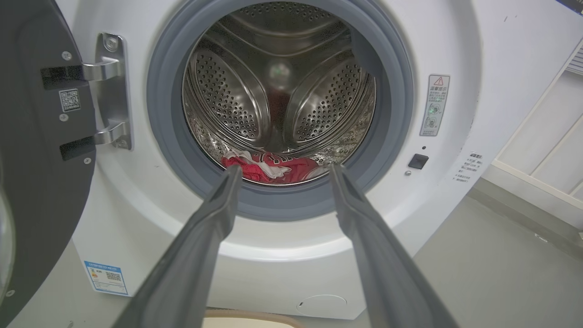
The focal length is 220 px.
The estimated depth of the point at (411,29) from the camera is 0.240 meters.
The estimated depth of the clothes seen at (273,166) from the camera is 0.515 meters.
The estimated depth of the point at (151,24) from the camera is 0.233 meters.
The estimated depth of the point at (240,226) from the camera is 0.390 meters.
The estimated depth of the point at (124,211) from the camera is 0.337 meters.
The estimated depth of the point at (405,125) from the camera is 0.300 meters.
